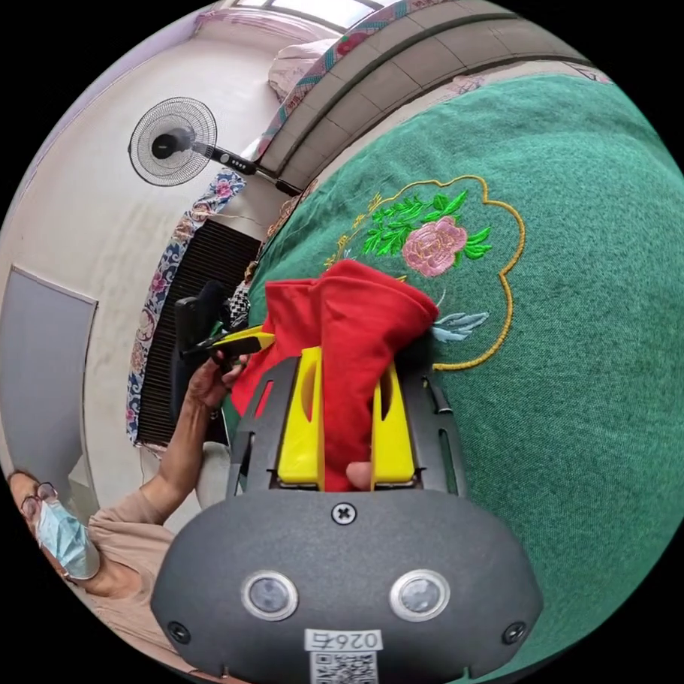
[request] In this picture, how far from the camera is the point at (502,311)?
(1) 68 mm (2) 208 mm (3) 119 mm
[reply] 3
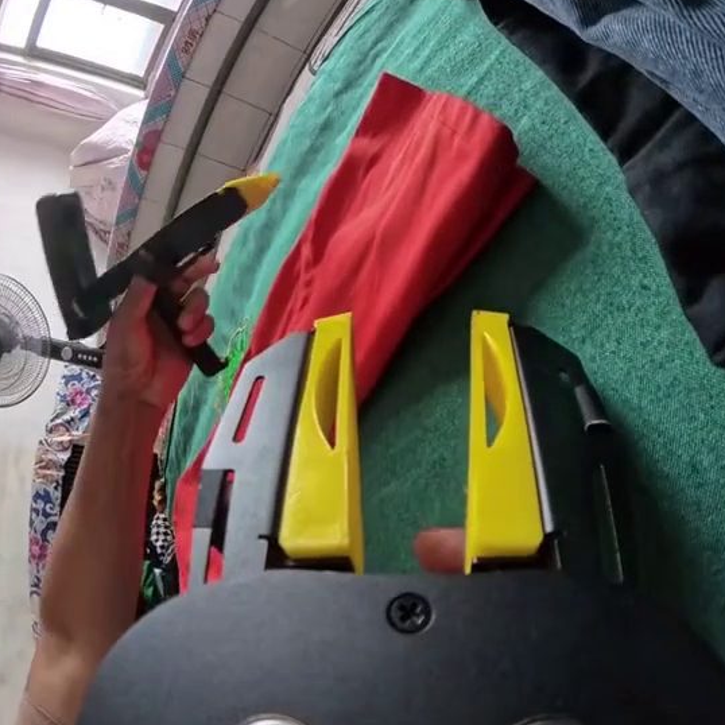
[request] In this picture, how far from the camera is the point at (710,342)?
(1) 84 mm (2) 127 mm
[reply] 1
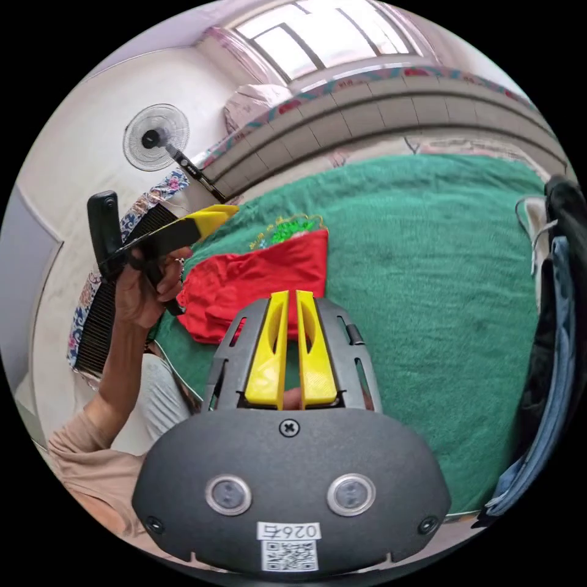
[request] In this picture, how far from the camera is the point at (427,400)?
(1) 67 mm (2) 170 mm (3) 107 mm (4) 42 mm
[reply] 2
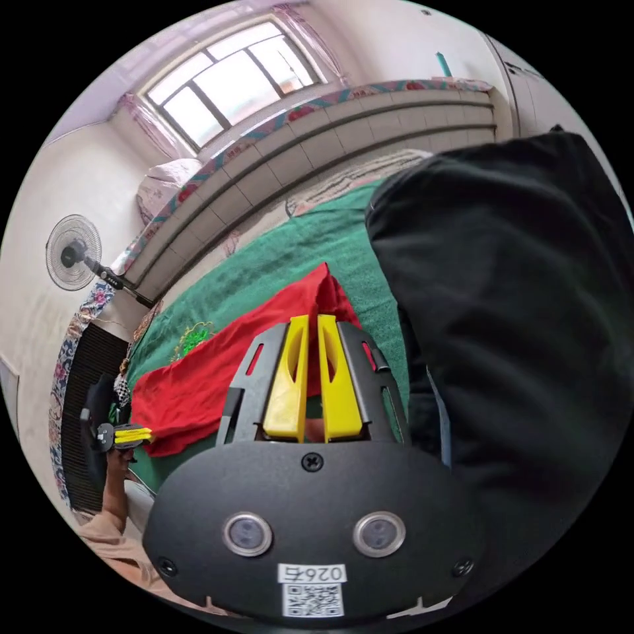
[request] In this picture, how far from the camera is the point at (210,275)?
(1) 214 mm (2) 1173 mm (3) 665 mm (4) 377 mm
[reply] 3
